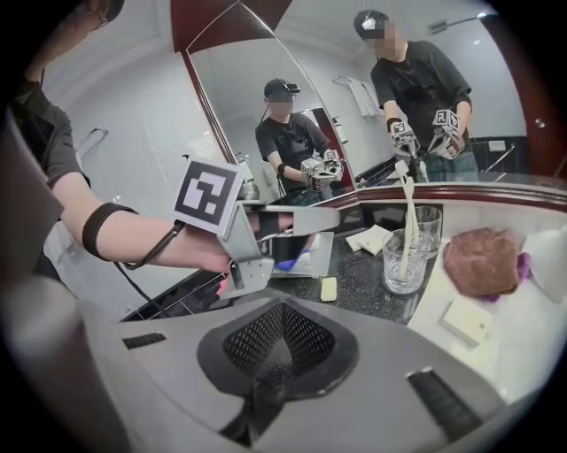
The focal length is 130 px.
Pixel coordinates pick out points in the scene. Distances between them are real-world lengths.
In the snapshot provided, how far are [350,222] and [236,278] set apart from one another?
401 mm

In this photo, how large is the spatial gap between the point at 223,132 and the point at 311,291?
618 mm

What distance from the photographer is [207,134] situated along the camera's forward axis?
413 mm

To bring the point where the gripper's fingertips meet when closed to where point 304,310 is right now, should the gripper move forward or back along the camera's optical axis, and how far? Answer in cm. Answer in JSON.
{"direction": "back", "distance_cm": 2.0}

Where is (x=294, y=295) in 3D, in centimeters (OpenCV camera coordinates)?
(2.3, 15.8, 30.6)

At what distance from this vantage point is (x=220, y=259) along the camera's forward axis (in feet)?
0.505

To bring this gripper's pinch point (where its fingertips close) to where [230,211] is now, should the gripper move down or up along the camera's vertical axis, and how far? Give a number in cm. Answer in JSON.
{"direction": "up", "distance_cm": 7.0}

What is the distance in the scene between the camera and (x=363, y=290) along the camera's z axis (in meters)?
0.233

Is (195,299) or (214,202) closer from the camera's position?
(214,202)

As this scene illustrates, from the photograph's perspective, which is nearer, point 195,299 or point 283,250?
point 283,250

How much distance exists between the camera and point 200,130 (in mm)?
399

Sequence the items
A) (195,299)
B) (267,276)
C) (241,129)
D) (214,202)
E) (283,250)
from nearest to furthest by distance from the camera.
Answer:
(214,202) → (267,276) → (283,250) → (195,299) → (241,129)

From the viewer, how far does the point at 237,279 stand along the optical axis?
0.153m

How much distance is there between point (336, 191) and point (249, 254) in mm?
380

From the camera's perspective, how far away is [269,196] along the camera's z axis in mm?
1722

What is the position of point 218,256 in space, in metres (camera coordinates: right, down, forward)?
(-0.082, 0.032, 0.152)

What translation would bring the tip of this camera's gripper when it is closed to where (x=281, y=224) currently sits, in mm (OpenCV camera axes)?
(3, -59, 37)

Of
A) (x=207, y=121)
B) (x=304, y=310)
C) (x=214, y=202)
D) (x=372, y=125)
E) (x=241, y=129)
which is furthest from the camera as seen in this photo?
(x=241, y=129)

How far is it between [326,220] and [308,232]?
26 mm

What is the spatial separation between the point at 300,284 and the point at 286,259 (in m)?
0.174

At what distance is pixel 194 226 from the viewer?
137mm

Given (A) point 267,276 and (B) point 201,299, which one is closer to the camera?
(A) point 267,276

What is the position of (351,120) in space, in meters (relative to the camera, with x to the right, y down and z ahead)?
(0.474, -0.788, 0.744)

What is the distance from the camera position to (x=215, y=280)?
50.4 centimetres

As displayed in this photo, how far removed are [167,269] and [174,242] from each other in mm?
471

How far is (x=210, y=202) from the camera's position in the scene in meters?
0.108

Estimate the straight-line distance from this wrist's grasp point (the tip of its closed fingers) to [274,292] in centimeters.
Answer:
26.5
